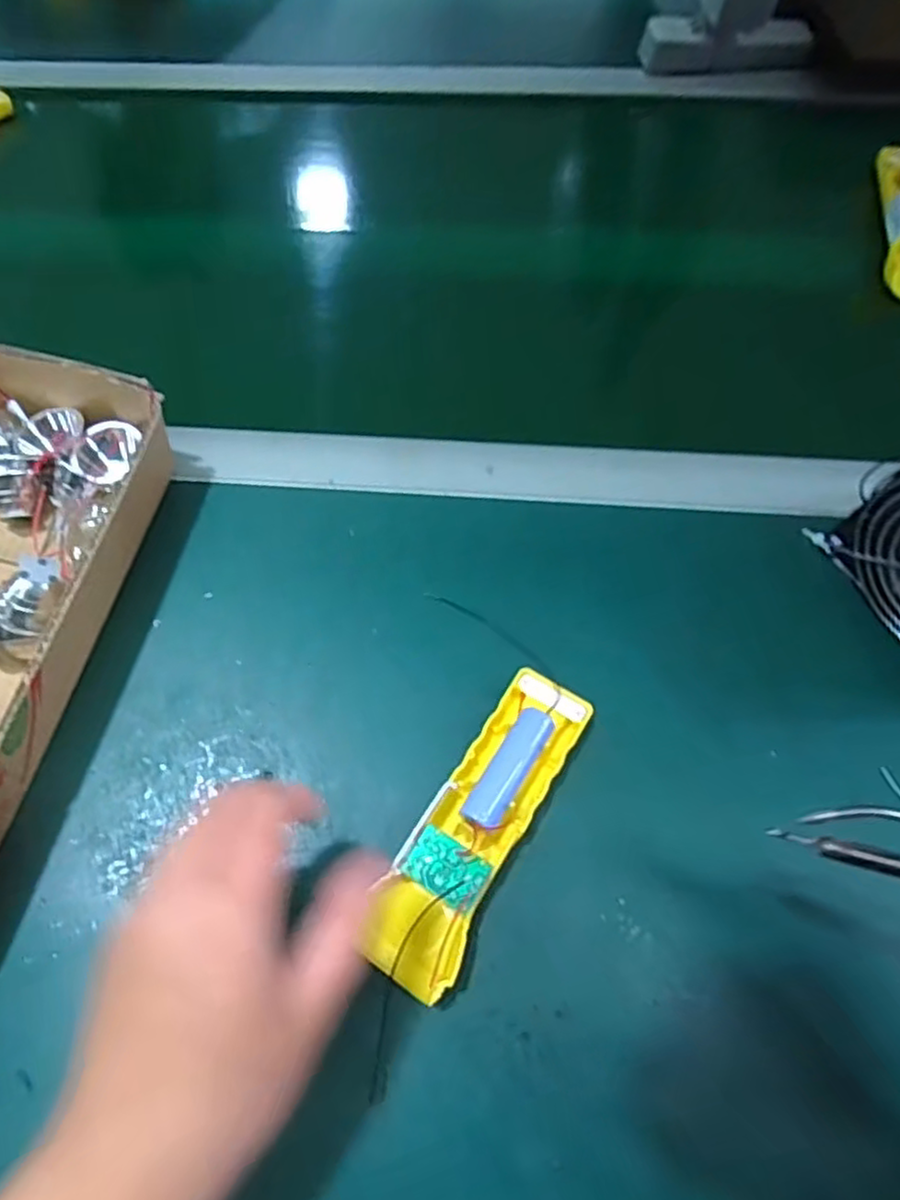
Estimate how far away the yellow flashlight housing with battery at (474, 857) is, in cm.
33.6
